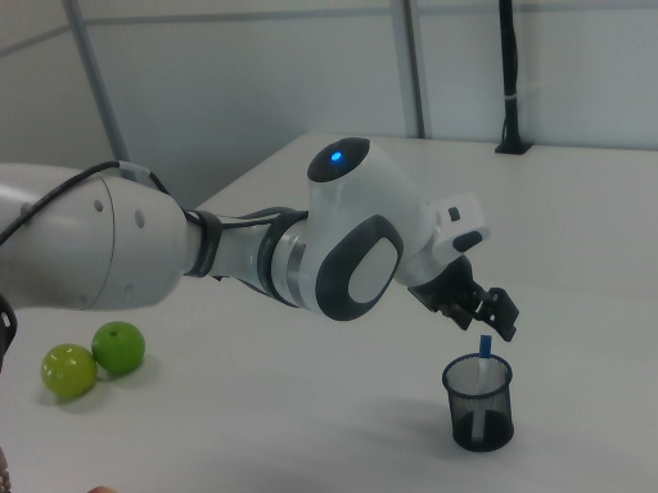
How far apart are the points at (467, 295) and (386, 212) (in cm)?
18.1
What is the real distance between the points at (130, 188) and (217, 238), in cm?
17.8
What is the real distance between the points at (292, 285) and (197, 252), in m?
0.10
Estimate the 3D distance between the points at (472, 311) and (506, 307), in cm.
4.4
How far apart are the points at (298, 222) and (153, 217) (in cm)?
22.2
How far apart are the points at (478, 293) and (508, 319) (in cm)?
5.2
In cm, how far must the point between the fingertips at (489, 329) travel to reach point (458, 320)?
4.2
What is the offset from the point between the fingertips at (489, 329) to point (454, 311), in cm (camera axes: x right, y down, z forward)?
-4.5, -2.3, -0.3
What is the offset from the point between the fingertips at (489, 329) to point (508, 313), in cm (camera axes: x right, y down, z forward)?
1.5, -2.1, -7.5
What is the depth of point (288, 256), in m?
0.78
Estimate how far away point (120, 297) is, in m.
0.60
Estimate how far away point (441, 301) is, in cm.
90.5
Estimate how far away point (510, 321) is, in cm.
93.8
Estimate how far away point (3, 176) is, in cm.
54.7
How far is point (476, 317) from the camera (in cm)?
94.6
